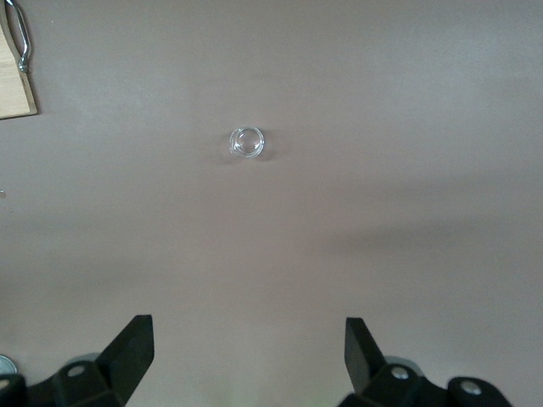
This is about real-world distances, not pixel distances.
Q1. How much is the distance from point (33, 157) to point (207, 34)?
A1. About 34.3 cm.

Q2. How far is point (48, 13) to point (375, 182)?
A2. About 56.1 cm.

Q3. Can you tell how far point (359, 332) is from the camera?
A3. About 13.1 cm.

